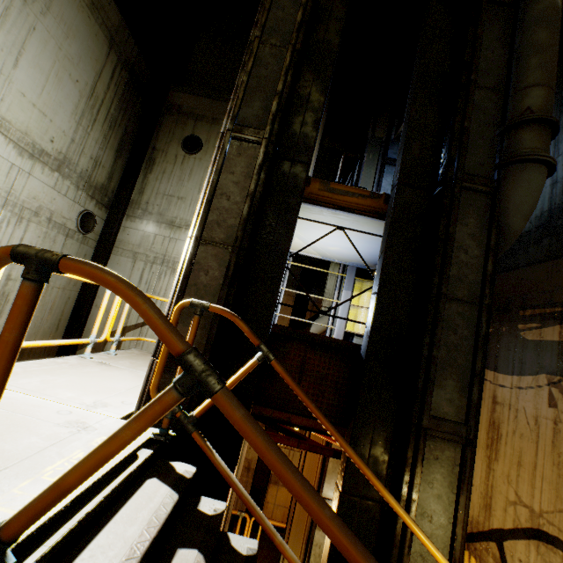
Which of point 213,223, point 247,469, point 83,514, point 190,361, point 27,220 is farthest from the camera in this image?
point 247,469

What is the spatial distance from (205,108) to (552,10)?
10.7m

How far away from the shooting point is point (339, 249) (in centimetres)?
627

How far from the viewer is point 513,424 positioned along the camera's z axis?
16.5ft

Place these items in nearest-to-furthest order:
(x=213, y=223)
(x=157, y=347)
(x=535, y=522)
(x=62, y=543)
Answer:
1. (x=62, y=543)
2. (x=157, y=347)
3. (x=213, y=223)
4. (x=535, y=522)

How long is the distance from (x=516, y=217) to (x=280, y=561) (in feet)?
26.3

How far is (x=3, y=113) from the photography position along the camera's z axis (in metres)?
6.34

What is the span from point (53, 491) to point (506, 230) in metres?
4.68

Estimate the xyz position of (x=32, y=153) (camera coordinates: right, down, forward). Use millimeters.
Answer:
(-6338, -3265, 7180)

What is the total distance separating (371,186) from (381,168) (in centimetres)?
68

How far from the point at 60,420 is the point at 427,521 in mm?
3799

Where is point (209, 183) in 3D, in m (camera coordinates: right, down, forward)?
(-0.91, -1.25, 3.58)

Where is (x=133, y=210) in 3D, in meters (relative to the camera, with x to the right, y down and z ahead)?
(-5.58, -2.67, 10.60)

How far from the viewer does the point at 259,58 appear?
396 centimetres

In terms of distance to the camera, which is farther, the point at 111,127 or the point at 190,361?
the point at 111,127

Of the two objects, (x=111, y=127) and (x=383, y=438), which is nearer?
(x=383, y=438)

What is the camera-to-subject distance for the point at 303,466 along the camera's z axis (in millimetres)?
6676

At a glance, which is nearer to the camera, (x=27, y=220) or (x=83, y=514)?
(x=83, y=514)

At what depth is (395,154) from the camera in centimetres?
815

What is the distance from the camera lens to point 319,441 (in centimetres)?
677

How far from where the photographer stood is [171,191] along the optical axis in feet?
35.2

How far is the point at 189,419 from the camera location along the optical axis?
8.91 feet

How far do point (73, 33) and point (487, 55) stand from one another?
9.77 m
